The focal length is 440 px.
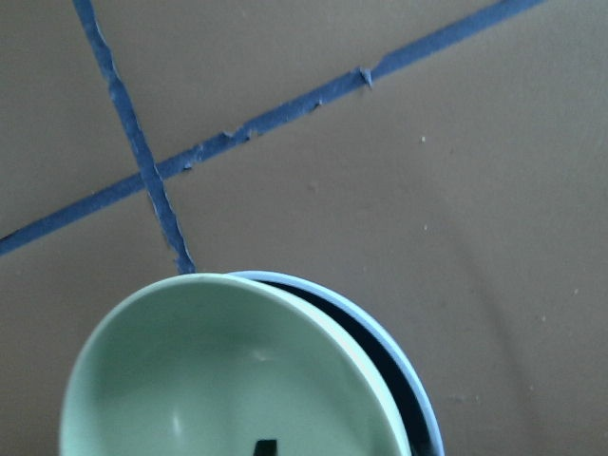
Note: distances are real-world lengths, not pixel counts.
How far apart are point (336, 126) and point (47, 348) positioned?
0.203m

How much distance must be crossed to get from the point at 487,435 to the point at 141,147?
0.755 ft

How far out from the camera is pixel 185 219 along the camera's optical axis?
236mm

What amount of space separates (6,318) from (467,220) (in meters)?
0.261

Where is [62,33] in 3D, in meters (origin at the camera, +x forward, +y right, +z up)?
(0.249, -0.138, 0.110)

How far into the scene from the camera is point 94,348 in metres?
0.188

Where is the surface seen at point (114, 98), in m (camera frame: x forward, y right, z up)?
(0.243, -0.106, 0.071)

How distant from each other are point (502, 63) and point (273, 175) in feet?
0.411

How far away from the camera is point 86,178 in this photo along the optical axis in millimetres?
245

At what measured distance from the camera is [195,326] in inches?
7.43

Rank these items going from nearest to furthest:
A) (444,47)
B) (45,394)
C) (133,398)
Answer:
(133,398)
(444,47)
(45,394)

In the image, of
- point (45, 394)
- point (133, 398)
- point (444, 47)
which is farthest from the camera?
point (45, 394)

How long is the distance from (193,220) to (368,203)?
93 millimetres

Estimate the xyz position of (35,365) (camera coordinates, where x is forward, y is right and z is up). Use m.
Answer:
(0.249, -0.153, -0.079)

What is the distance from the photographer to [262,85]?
0.231 meters

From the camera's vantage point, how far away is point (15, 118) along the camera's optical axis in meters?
0.253

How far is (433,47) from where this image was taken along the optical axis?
21.8 cm

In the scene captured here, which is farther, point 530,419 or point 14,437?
point 14,437

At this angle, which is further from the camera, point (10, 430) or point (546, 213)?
point (10, 430)

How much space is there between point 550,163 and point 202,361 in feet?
0.609

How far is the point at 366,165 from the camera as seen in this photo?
222 millimetres

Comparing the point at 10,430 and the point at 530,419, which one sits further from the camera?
the point at 10,430

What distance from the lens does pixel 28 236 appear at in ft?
0.822
